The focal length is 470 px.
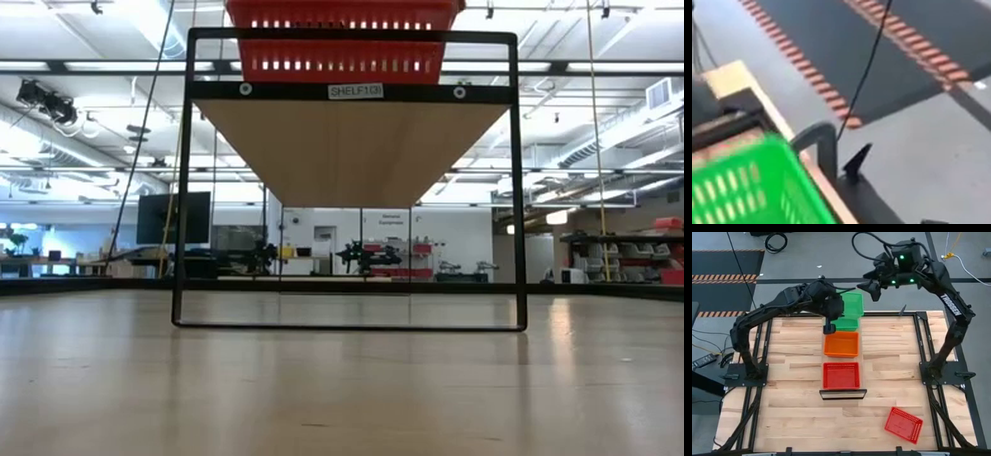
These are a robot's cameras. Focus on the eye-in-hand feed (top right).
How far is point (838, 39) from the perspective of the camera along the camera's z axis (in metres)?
2.375

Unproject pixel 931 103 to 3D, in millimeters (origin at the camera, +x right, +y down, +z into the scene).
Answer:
(357, -31, 2040)

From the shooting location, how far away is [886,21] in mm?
2507

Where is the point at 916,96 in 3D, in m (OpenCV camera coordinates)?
(0.304, -0.062, 2.074)

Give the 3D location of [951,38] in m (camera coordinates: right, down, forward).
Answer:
(0.506, -0.344, 2.393)

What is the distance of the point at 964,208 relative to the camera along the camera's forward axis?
1650mm

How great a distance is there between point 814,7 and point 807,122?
2.932ft

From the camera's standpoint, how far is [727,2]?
8.717ft

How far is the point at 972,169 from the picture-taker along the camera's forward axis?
1776 mm

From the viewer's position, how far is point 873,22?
2.493m

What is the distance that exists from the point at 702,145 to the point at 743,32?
1.791 m

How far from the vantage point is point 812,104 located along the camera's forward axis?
202.1 centimetres

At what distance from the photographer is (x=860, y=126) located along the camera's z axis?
1931mm

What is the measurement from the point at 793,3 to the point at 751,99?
1930mm

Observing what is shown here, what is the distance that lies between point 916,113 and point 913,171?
0.309 metres

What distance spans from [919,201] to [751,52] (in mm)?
1129

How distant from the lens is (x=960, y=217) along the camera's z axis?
162.4 cm
